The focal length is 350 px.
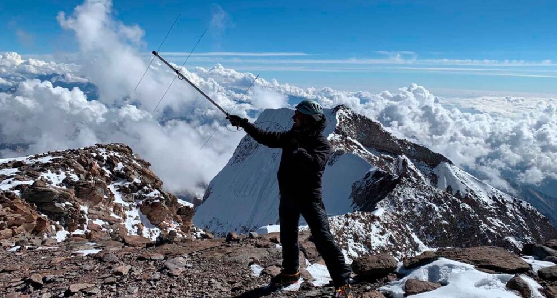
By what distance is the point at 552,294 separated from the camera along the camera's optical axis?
5.53 meters

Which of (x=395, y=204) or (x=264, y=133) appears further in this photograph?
(x=395, y=204)

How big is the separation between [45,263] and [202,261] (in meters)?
4.04

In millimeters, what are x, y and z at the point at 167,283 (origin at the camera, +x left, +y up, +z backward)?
(2287, -2770, -7281)

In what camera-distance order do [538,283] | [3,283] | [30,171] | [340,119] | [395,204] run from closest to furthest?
1. [538,283]
2. [3,283]
3. [30,171]
4. [395,204]
5. [340,119]

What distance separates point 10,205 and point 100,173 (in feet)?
23.6

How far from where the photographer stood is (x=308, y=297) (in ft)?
20.8

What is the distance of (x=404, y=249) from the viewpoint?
91.0 feet

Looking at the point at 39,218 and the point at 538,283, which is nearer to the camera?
the point at 538,283

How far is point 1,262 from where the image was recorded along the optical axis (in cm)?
913

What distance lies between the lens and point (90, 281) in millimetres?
7391

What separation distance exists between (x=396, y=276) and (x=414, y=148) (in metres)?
71.4

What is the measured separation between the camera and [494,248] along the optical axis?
788 cm

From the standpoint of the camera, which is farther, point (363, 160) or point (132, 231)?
point (363, 160)

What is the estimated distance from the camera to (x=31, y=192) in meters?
15.5

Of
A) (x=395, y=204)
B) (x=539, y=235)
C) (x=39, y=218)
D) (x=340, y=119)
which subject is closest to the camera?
(x=39, y=218)

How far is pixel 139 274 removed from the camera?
25.4ft

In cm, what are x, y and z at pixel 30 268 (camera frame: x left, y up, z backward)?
(596, -288, -845)

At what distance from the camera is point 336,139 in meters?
60.0

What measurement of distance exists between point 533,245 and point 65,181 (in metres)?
19.7

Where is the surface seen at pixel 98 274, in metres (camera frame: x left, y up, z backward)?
(4.03, -2.79, -7.88)

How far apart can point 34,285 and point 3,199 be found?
9080 mm

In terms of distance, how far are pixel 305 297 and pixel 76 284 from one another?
4.61 metres
